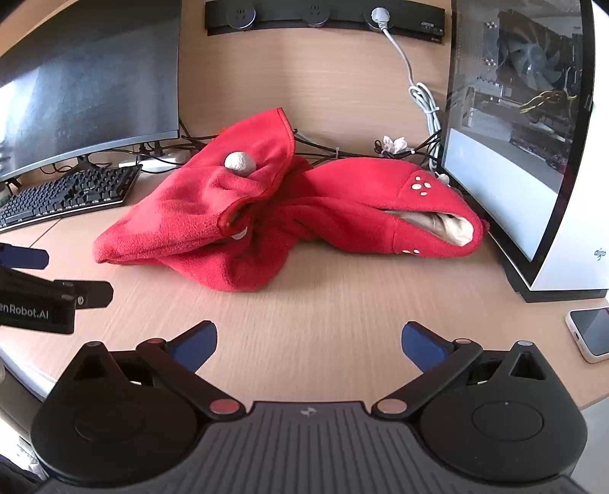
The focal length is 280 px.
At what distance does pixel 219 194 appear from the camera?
27.7 centimetres

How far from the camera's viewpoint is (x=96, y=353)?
6.5 centimetres

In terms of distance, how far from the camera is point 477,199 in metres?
0.377

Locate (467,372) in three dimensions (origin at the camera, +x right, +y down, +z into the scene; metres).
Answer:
(0.045, 0.033, 0.068)

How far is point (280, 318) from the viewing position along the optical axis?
0.794 feet

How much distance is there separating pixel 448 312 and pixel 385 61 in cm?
49.1

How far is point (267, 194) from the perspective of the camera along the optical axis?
290mm

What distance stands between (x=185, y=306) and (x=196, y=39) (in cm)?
55.4

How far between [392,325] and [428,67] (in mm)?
528

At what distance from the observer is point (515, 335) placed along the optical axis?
0.729ft

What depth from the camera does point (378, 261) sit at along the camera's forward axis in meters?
0.309

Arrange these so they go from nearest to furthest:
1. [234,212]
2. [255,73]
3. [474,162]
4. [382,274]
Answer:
[234,212], [382,274], [474,162], [255,73]

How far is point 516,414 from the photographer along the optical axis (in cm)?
4.2

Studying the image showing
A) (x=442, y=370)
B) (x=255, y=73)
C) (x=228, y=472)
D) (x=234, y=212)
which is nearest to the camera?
(x=228, y=472)

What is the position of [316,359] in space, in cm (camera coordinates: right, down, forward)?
(0.7, 7.8, 21.0)

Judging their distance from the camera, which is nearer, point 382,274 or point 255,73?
point 382,274

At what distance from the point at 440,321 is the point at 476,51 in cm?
42.1

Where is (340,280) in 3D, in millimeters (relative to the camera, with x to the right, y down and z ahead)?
(33, 23, 284)

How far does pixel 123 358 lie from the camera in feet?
0.234

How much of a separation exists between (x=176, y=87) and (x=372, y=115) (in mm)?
386

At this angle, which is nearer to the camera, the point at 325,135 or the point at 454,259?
the point at 454,259

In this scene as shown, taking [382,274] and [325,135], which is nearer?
[382,274]

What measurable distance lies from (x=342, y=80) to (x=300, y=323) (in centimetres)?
49.0
